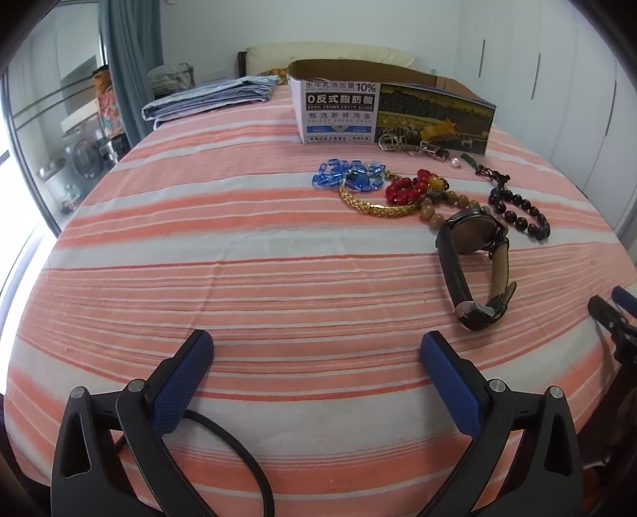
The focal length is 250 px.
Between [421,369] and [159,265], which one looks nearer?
[421,369]

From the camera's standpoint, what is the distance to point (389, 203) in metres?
0.184

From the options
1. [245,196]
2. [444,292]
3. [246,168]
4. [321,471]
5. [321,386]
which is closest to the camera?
[321,471]

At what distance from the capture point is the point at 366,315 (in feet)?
0.392

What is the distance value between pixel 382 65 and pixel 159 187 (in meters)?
0.410

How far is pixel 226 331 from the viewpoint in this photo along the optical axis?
11.3 cm

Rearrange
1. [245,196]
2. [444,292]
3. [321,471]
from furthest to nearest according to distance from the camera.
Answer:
[245,196] → [444,292] → [321,471]

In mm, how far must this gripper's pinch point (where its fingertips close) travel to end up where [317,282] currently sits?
24

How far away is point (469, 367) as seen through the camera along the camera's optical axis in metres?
0.072

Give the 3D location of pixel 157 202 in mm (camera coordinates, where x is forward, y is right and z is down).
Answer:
(191, -150, -57)

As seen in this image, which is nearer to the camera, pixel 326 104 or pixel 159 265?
pixel 159 265

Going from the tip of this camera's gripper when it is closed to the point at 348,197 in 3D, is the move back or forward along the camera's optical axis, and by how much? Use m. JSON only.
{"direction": "forward", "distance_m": 0.050}

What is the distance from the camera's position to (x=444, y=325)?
114 millimetres

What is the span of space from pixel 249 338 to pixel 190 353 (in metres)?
0.032

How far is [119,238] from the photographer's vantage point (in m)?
0.161

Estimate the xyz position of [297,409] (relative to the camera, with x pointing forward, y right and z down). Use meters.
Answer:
(0.089, -0.008, 0.061)

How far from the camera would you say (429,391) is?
9.2 centimetres

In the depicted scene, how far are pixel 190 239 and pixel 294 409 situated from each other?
130mm

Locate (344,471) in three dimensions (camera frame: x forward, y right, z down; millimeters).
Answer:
(70, 11, 81)

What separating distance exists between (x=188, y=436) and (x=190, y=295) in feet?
0.253

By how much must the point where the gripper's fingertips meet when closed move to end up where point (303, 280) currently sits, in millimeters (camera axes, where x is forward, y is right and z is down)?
(4, -7, -25)

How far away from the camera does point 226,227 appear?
16.5 cm

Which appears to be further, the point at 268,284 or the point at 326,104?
the point at 326,104

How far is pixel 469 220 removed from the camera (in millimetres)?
126

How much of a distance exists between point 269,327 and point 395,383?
0.065 meters

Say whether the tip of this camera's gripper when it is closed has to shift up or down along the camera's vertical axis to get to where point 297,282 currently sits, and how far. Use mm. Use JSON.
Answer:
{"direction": "up", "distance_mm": 24}

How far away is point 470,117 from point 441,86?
0.184 metres
